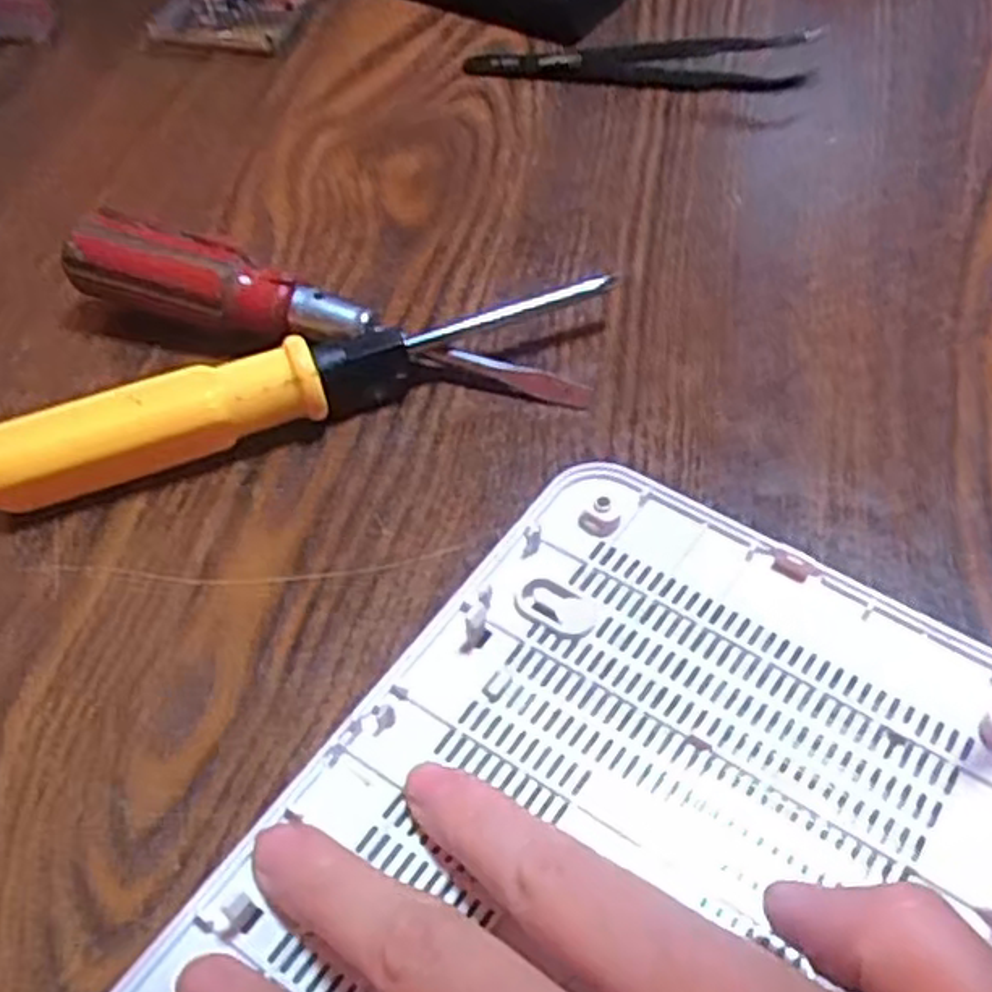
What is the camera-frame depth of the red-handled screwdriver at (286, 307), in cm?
25.1
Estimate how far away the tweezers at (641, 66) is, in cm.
32.2
